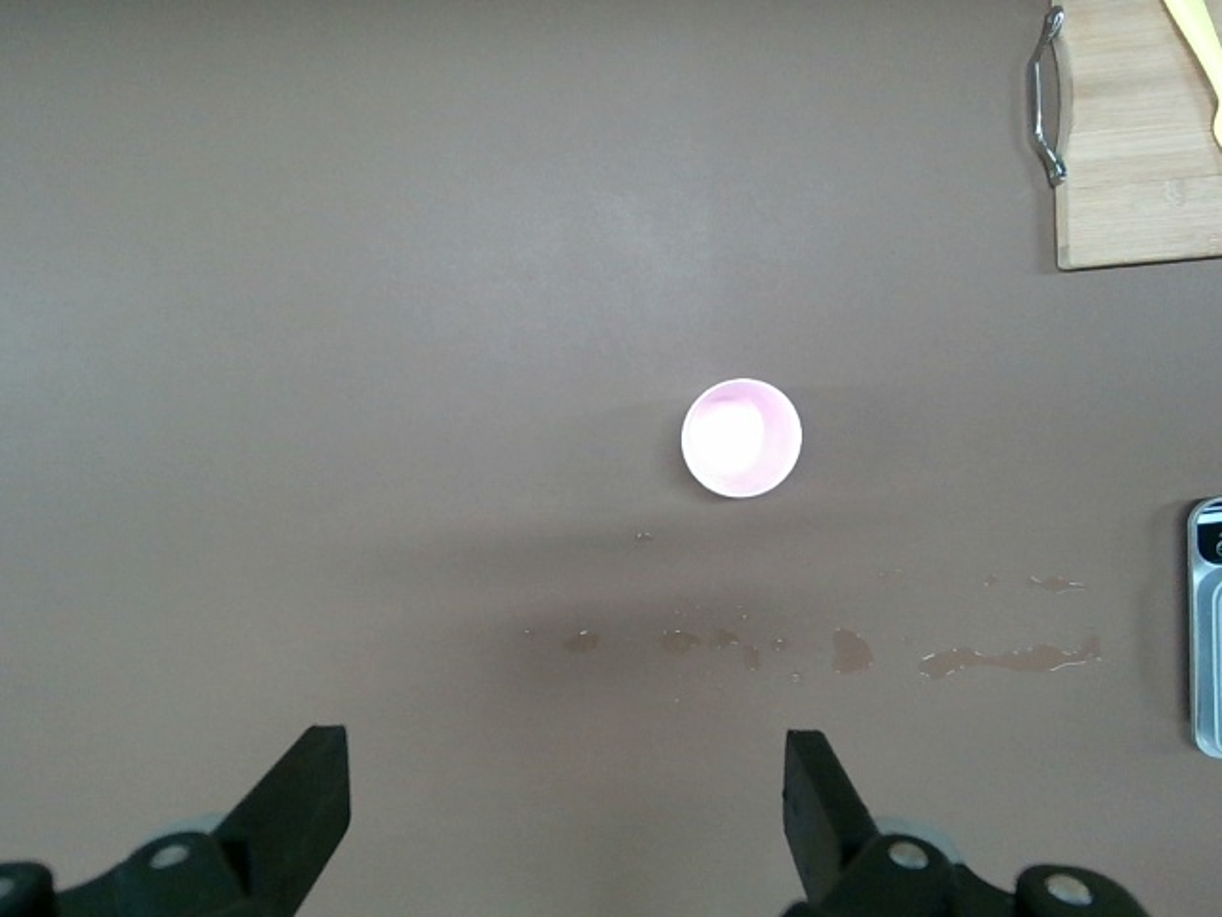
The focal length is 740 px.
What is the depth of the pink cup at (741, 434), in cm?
54.6
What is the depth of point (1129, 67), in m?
0.52
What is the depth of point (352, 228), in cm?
53.8
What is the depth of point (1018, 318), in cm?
54.1
